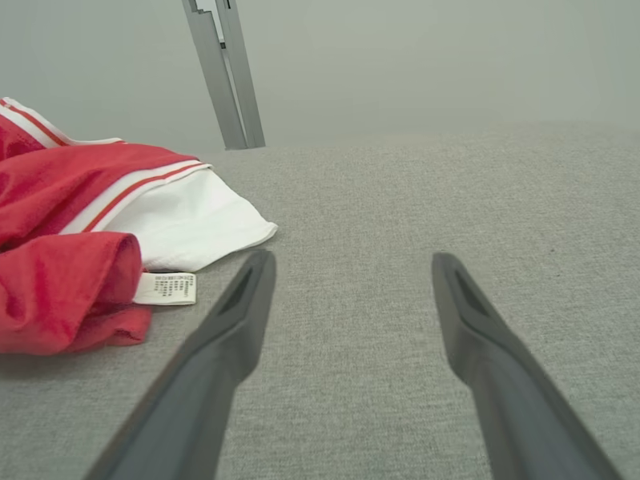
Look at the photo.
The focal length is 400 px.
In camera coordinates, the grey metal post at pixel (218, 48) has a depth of 63.1 cm.
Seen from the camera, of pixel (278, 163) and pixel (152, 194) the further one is pixel (278, 163).
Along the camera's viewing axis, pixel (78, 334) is 20.4 cm out.
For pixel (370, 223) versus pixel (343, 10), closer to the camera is pixel (370, 223).
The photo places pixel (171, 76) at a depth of 65.8 cm.
